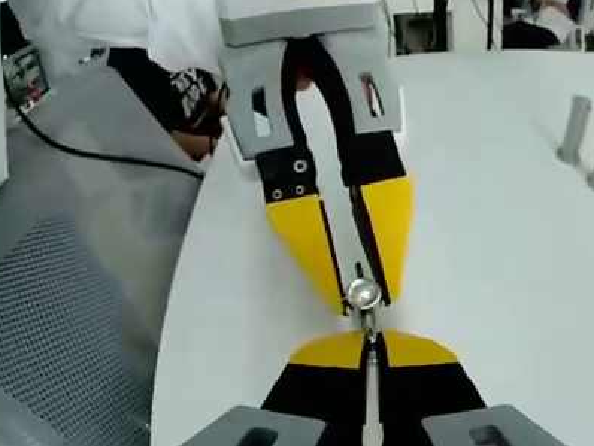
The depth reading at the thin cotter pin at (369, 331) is 4.5 inches.
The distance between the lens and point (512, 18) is 60.6 inches.
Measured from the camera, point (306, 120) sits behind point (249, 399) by 8.6 inches.
